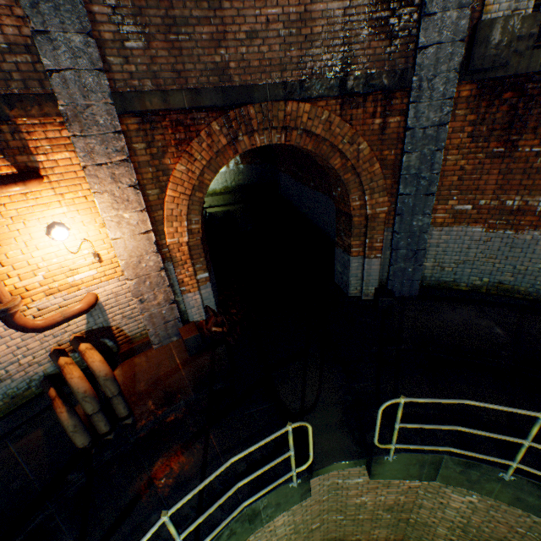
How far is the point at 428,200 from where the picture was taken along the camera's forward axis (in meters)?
5.26

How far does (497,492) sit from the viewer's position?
3.79m

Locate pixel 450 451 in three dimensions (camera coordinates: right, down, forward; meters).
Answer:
(2.55, 2.57, 3.83)

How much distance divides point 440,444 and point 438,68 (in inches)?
228

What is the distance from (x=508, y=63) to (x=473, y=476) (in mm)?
6071

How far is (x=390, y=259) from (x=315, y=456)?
13.5ft

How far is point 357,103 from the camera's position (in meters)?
4.85

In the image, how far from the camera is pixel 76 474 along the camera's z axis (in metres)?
3.91

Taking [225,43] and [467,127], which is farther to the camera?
[467,127]

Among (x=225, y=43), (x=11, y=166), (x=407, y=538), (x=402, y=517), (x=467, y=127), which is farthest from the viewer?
(x=407, y=538)

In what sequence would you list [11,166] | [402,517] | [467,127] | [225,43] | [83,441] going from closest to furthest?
1. [11,166]
2. [83,441]
3. [225,43]
4. [467,127]
5. [402,517]

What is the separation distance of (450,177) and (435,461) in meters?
4.81

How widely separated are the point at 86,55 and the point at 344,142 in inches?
161

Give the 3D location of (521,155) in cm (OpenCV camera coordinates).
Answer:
(432, -197, 466)

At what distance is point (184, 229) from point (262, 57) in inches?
125

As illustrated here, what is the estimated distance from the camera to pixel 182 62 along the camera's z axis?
4.20m

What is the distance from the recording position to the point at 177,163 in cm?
466

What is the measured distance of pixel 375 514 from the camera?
532 centimetres

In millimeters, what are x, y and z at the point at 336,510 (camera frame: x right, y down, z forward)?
(1273, 4658, 5258)

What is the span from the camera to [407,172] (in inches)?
201

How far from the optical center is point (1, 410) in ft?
13.8

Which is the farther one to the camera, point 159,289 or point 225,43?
point 159,289

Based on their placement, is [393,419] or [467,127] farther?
[467,127]
